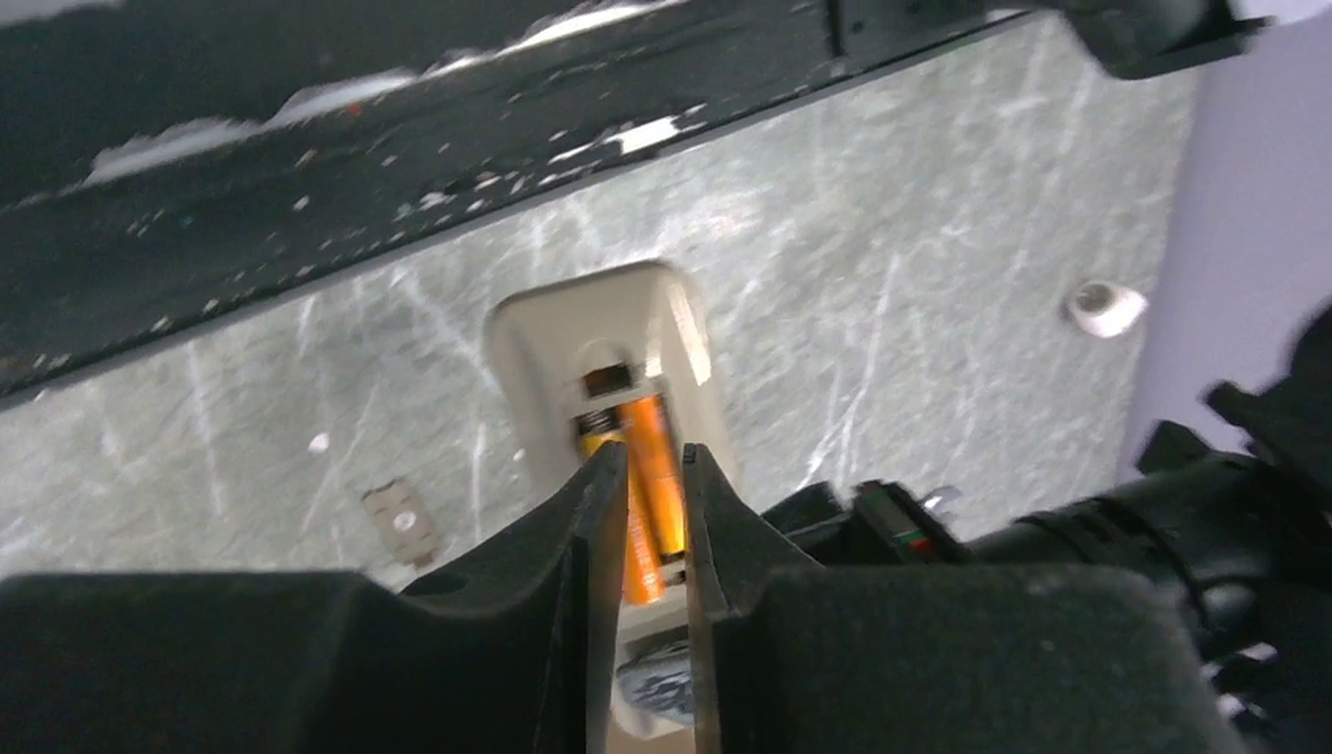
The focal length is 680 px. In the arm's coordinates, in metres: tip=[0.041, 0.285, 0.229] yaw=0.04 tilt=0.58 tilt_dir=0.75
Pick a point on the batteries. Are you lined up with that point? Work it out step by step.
Batteries: at (655, 443)
Going straight down, the gripper lands at: (634, 436)
Offset right in the image ≈ 0.004 m
Offset up in the image ≈ -0.002 m
Image right, in the arm's axes = (cos(yaw), sin(yaw)) = (cos(0.04), sin(0.04)) = (0.999, 0.040)
Image up, in the arm's axes = (-sin(yaw), cos(yaw)) = (-0.040, 0.999)
Move = offset right × image right + offset up × image up = 0.004 × (0.999, 0.040) + (-0.002) × (-0.040, 0.999) = (0.004, -0.002) m
Target = tip + move = (0.041, 0.285) + (0.004, -0.002) = (0.045, 0.283) m
Distance to move = √(0.004² + (-0.002)²) = 0.004 m
Lined up (within 0.02 m)? 0.004 < 0.02, so yes
